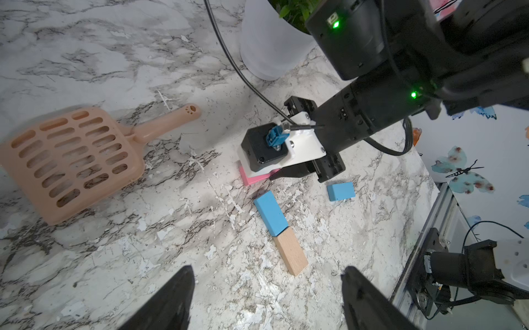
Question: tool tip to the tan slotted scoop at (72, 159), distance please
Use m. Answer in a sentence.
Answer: The tan slotted scoop at (72, 159) lies roughly 0.218 meters from the fingertips.

